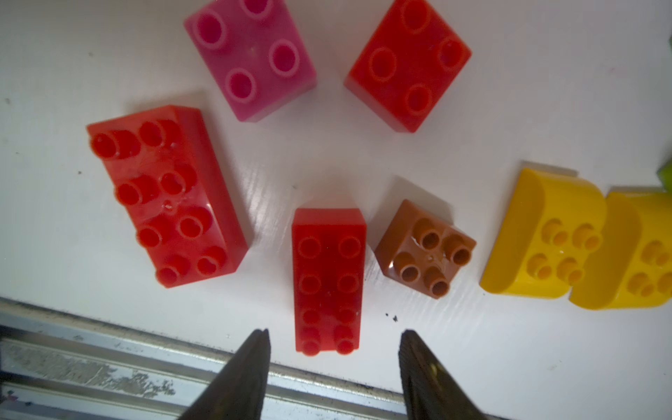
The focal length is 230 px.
Ignoring left-right and up-down, how far ahead of the fingers along the tool axis is the small red plastic brick located at column 152, row 147? Report lengths in inches. Just the number.
0.7
does the gripper need to shift right to line up with the small red plastic brick located at column 152, row 147
no
